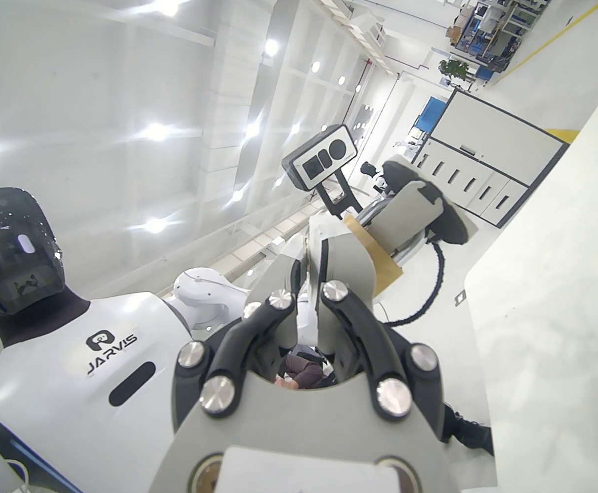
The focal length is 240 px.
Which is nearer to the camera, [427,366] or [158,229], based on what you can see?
[427,366]

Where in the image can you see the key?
[310, 267]

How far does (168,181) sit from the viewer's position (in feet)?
11.29

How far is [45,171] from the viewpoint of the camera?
7.146 ft

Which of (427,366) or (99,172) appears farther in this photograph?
(99,172)

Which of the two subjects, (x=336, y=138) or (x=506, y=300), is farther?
(x=506, y=300)

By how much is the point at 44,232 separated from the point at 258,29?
4190mm

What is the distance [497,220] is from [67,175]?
4324 millimetres

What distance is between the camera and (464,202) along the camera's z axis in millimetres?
2007

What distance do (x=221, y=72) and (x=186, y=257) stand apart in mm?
3209

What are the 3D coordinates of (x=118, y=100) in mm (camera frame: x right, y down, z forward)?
(-1998, -1611, 2372)

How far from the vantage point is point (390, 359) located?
65mm

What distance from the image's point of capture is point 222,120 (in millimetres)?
3542

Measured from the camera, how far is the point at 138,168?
2.98m

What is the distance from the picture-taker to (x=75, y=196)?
254.0cm

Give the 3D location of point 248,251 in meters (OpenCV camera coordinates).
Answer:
(-1.189, 0.125, 5.736)

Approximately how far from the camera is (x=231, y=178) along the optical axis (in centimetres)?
434.7

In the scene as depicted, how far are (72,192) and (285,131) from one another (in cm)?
378.6
